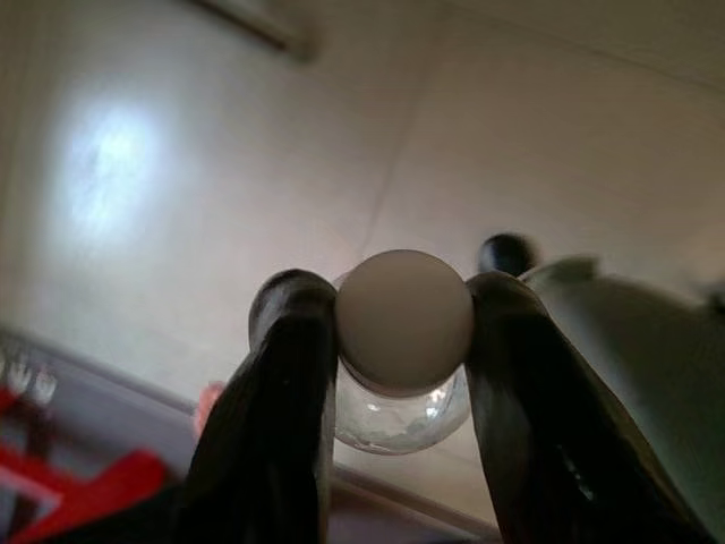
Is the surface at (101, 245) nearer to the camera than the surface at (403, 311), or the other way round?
the surface at (403, 311)
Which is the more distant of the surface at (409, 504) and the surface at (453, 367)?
the surface at (409, 504)
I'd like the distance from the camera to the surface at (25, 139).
810 mm
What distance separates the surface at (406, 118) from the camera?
654 mm
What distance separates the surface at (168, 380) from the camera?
804 mm
